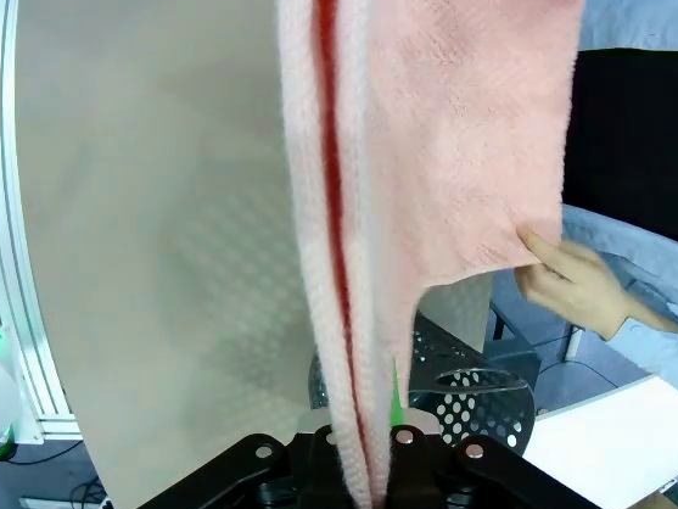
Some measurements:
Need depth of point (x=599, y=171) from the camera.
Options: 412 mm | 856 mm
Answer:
412 mm
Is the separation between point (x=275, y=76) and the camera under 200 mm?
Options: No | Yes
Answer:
No
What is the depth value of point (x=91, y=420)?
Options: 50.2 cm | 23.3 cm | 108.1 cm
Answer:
50.2 cm
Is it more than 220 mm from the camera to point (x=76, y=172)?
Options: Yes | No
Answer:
Yes
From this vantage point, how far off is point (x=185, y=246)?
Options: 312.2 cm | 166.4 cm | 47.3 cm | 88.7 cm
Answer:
47.3 cm
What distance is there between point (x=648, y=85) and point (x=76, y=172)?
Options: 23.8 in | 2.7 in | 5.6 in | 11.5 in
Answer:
23.8 in
